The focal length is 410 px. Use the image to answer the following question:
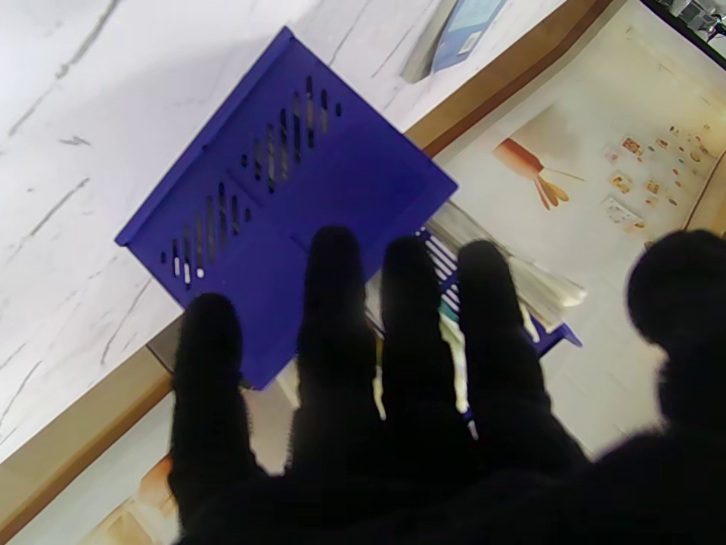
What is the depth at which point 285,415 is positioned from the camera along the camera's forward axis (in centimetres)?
52.1

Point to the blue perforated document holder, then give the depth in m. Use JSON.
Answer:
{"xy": [296, 188], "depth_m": 0.224}

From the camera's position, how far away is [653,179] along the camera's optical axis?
0.603m

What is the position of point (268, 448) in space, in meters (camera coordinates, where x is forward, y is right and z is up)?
(0.514, -0.118, -0.220)

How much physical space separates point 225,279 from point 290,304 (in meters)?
0.041

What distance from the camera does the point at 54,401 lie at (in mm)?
407

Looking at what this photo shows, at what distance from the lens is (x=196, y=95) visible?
0.230 meters

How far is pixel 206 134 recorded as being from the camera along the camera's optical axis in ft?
0.756

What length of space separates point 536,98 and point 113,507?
0.775 meters

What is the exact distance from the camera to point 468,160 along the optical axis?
1.947 ft

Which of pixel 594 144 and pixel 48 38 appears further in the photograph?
pixel 594 144

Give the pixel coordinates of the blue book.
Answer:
[464, 26]

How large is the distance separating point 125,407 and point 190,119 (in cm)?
38.0

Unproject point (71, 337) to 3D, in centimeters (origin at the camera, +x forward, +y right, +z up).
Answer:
(33.2, -23.8, -5.3)

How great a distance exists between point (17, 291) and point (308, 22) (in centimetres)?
24.1

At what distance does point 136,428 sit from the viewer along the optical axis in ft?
1.571

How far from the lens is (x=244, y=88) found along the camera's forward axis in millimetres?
224

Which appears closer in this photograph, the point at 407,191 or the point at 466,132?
the point at 407,191

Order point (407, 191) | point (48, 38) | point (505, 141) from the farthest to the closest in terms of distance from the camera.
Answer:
point (505, 141), point (407, 191), point (48, 38)
